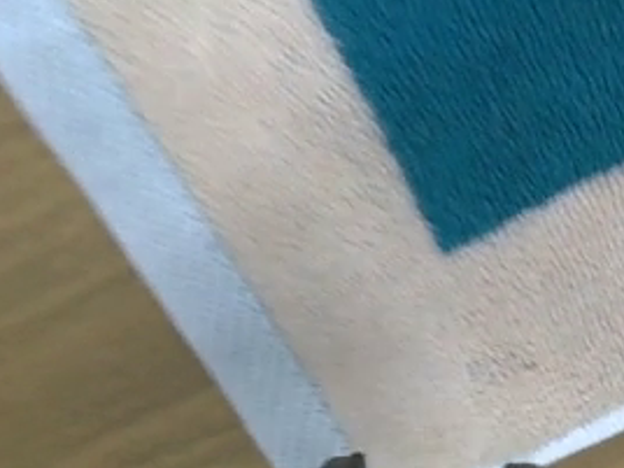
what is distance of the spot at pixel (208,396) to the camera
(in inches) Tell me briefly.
Estimated at 7.5 in.
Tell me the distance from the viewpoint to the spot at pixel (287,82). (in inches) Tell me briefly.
About 6.5 in from the camera.
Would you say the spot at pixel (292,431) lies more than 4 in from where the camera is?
yes
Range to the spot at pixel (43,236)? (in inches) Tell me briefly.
About 7.2 in from the camera.
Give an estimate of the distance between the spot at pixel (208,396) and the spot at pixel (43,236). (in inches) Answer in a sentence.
I'd say 1.7 in.
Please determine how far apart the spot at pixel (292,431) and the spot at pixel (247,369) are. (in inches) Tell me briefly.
Somewhere around 0.6 in.
